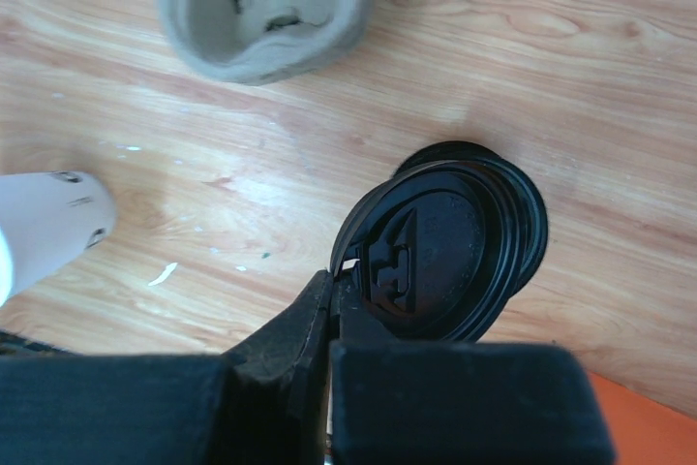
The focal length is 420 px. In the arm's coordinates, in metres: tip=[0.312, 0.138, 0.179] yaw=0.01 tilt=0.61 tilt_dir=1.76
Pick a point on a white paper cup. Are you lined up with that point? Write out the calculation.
White paper cup: pixel (24, 220)
Where the gripper would land if it went straight down: (373, 194)
Offset right in the picture ≈ -0.204 m
Offset up in the picture ≈ -0.002 m
Picture right, in the arm's axes = (cos(yaw), sin(yaw)) = (cos(0.01), sin(0.01)) = (1.000, 0.010)
Picture up, in the arm's axes = (-sin(yaw), cos(yaw)) = (-0.010, 1.000)
Move = offset right * picture right + offset up * picture up = -0.204 * (1.000, 0.010) + (-0.002) * (-0.010, 1.000) = (-0.204, -0.004) m
New position = tip + move = (0.312, 0.138) + (-0.204, -0.004) = (0.108, 0.134) m
Distance to move = sqrt((-0.204)^2 + (-0.004)^2) = 0.204 m
Lined up (within 0.02 m)? 0.204 >= 0.02, so no
